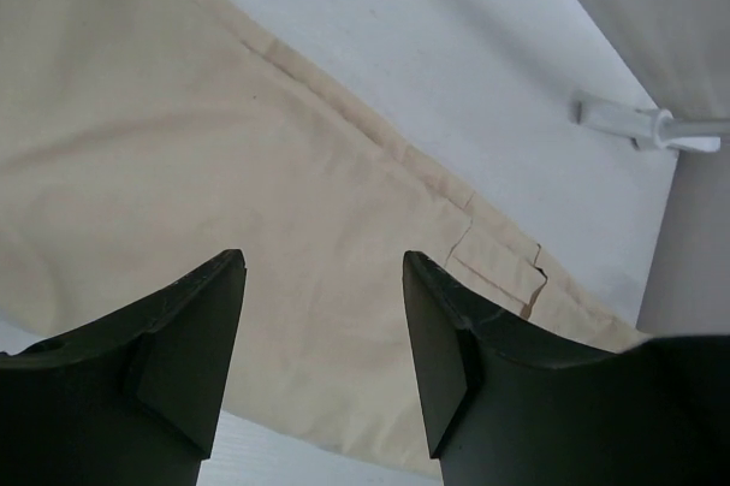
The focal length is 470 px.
**Question:** Left or right: where is the fabric at (146,134) relative to the jaws? Return JSON.
**Answer:** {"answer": "left"}

**Question:** How far ahead along the tool axis is the fabric at (146,134) from the TCP in millimetres? Return JSON.
**Answer:** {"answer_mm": 144}

